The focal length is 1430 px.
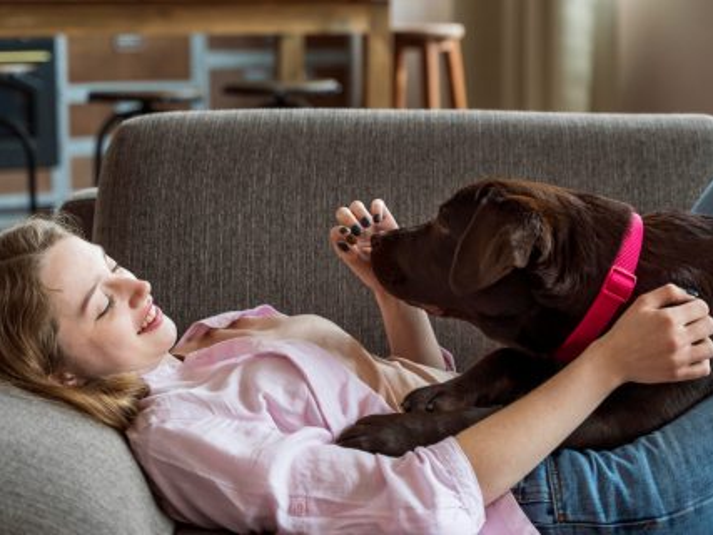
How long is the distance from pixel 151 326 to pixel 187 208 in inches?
22.6

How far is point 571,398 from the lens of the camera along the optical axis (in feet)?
5.77

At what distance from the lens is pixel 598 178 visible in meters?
2.52

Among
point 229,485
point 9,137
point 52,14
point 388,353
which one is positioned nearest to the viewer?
point 229,485

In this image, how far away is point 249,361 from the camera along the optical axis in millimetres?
1940

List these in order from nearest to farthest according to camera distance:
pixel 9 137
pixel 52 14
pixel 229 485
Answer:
pixel 229 485, pixel 52 14, pixel 9 137

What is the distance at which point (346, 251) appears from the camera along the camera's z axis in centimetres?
214

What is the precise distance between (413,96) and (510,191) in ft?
15.1

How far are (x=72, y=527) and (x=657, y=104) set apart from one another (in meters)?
4.31

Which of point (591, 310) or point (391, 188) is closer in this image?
point (591, 310)

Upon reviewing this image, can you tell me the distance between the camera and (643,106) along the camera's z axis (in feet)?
18.4

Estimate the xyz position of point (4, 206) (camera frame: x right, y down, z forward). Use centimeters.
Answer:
(-170, -29, 697)

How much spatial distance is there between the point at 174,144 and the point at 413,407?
78 cm

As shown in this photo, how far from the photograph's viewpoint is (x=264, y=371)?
1.91 m

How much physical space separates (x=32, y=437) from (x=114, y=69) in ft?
18.4

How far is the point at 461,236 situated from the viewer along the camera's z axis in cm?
193

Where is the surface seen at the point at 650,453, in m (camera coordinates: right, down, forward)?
(0.37, 0.24, 1.80)

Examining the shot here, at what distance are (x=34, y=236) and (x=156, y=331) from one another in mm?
207

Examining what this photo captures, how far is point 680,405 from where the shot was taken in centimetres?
187

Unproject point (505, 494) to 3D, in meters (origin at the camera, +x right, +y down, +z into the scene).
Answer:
(0.18, 0.28, 1.77)

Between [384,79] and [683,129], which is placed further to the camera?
[384,79]

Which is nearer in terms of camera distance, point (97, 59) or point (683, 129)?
point (683, 129)

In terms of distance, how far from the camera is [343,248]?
214 centimetres
